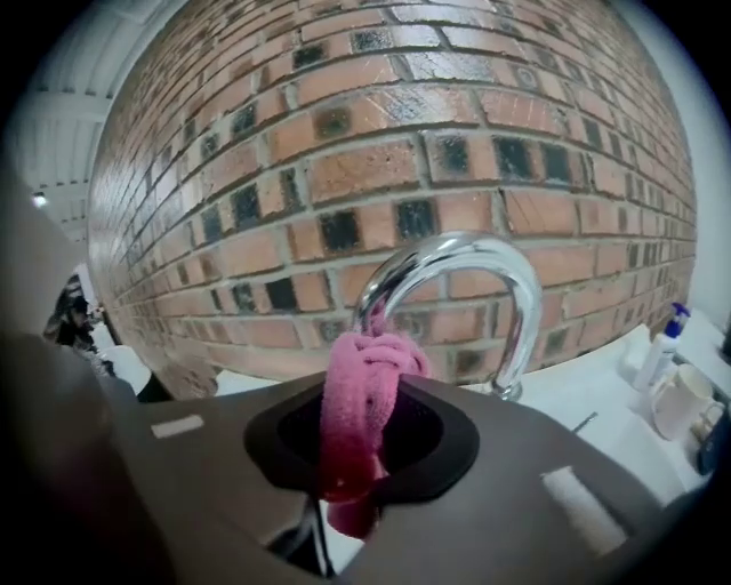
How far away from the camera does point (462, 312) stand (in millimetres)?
182

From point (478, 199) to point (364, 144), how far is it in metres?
0.124

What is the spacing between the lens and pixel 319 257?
7.33 inches

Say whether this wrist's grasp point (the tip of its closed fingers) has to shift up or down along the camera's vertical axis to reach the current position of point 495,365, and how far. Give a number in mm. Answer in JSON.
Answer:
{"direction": "down", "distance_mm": 55}

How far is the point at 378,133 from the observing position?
0.441ft

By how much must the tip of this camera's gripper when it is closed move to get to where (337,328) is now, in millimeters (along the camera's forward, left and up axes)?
(108, 30, 2)

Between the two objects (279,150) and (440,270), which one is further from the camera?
(279,150)

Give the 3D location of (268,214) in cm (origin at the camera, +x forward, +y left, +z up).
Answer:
(17.7, 11.3, 8.7)

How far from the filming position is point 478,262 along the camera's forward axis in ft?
0.279

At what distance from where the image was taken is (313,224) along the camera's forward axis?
175 mm

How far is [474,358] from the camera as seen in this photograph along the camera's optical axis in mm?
200

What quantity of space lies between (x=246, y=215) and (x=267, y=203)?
0.037 meters

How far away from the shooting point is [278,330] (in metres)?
0.234

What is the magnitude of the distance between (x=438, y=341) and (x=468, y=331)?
0.130 ft

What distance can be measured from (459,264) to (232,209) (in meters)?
0.260

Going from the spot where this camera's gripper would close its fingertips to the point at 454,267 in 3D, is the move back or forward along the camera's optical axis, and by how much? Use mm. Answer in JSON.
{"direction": "back", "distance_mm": 19}

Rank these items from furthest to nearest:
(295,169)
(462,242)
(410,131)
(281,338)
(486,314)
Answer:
(281,338) → (486,314) → (295,169) → (410,131) → (462,242)

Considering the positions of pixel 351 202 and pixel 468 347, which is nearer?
pixel 351 202

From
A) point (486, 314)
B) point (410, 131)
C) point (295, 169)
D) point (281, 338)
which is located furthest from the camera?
point (281, 338)

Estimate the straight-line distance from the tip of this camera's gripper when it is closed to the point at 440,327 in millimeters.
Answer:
128

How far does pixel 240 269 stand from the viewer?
0.684 ft

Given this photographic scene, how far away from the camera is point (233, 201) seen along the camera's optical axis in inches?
6.95

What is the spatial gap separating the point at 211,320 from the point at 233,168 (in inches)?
10.47

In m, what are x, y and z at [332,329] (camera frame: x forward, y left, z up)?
(0.216, 0.043, -0.053)

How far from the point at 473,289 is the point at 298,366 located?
0.269 metres

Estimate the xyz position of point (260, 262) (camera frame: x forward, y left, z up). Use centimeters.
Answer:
(20.0, 13.5, 3.4)
